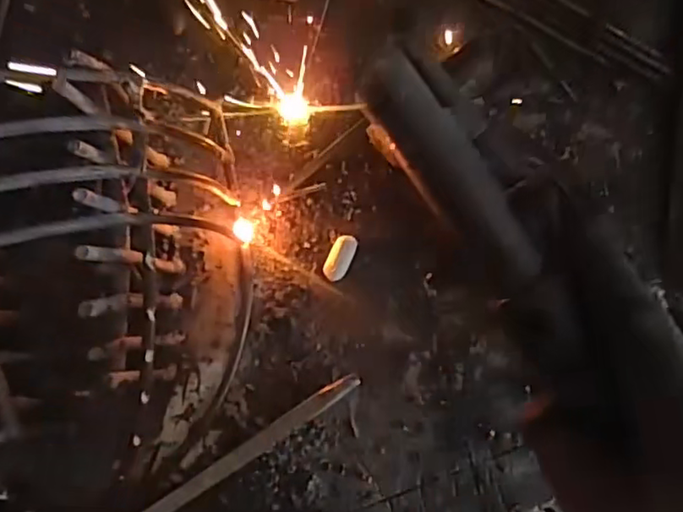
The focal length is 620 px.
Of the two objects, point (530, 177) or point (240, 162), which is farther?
point (240, 162)

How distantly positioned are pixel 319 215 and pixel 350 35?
0.333 feet

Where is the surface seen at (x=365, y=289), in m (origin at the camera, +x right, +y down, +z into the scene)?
(0.013, 0.018, 0.327)

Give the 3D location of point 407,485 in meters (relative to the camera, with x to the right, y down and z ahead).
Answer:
(0.033, 0.116, 0.315)

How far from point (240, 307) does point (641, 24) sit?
26.3 cm

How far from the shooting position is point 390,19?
1.119 ft

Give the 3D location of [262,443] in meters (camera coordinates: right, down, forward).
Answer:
(-0.039, 0.092, 0.306)

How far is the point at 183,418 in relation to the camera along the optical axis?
1.045 feet

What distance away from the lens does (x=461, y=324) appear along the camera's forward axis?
0.33 meters

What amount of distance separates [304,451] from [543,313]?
0.15 meters

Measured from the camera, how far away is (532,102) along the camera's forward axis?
338 mm

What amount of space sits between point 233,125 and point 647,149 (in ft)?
0.73

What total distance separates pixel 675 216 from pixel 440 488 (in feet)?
0.61

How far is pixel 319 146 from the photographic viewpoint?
0.33 m

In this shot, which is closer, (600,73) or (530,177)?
(530,177)

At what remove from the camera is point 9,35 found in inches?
12.81

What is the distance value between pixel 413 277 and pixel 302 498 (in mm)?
125

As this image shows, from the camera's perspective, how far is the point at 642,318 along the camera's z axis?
0.687 feet

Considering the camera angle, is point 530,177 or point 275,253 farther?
point 275,253

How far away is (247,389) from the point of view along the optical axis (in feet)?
1.05

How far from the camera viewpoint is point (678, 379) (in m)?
0.20
